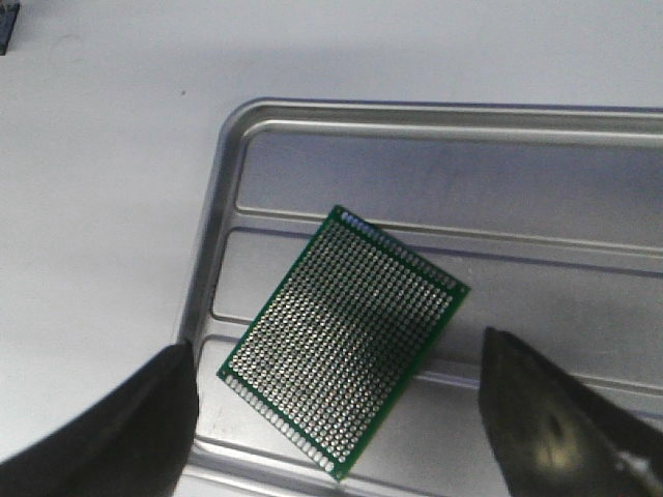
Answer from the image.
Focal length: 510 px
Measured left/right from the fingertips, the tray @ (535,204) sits 7.4 cm to the right.
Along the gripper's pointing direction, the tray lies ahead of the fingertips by 8.1 cm.
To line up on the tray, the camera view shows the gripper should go up.
